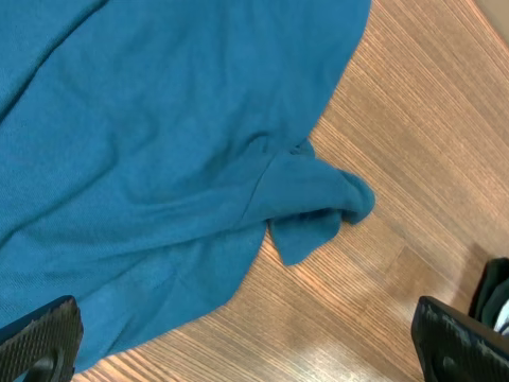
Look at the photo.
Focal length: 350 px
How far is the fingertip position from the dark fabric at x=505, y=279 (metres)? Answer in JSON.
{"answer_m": 0.413}
